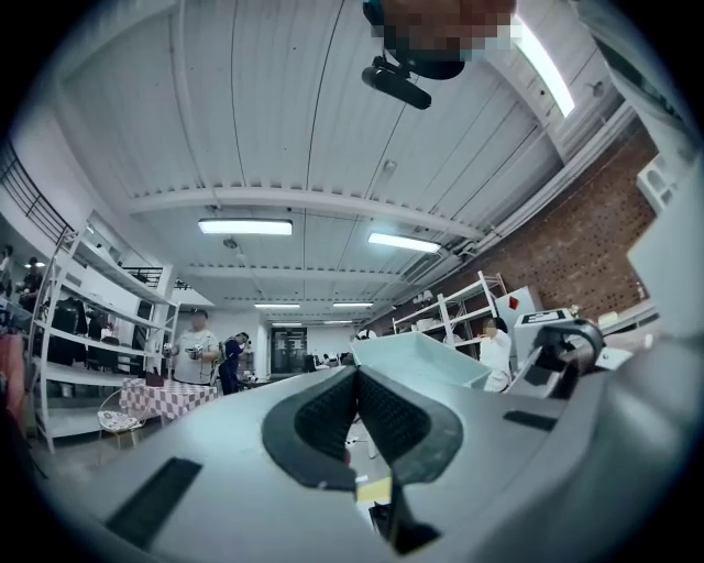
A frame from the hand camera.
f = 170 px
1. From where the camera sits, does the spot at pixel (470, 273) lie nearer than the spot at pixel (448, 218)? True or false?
False
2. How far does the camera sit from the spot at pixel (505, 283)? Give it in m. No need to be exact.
It's about 2.3 m away.
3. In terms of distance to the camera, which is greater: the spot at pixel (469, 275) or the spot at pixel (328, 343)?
Looks like the spot at pixel (328, 343).
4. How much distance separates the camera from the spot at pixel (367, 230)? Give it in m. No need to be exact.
Its depth is about 2.6 m.
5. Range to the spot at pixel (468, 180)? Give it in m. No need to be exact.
Close to 1.7 m.
